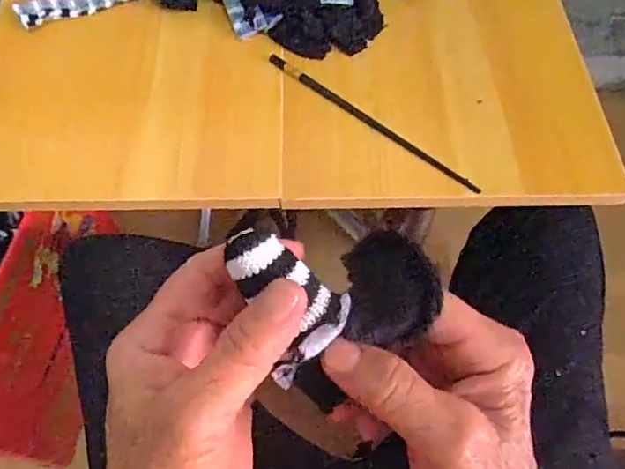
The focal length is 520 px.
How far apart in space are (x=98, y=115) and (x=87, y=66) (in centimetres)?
6.4

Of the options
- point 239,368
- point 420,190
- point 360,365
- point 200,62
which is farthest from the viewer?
point 200,62

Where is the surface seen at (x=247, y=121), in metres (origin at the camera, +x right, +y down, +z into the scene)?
(-0.060, -0.104, 0.479)

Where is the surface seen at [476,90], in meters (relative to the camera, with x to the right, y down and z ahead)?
(0.159, -0.140, 0.504)

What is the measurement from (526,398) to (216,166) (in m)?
0.33

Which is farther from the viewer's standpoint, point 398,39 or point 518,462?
point 398,39

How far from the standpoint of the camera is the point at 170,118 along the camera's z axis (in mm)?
481

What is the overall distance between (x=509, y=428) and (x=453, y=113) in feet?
1.16

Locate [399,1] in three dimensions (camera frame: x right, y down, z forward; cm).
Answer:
(9.5, -25.4, 56.6)

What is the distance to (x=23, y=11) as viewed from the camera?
536 millimetres

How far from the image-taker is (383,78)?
514 millimetres

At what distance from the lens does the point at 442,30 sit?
556 millimetres

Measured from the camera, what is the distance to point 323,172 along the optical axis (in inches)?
17.92

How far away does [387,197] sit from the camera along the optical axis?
1.447ft

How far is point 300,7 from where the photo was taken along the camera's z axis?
0.52 meters

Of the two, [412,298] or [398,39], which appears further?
[398,39]

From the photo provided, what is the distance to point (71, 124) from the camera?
0.47 meters

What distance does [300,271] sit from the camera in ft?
0.65

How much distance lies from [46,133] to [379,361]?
39.6 centimetres

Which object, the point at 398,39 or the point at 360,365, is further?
the point at 398,39

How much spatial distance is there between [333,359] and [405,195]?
0.26 metres

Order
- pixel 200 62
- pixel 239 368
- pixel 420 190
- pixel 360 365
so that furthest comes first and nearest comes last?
pixel 200 62
pixel 420 190
pixel 360 365
pixel 239 368

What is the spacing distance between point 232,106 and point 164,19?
148 millimetres
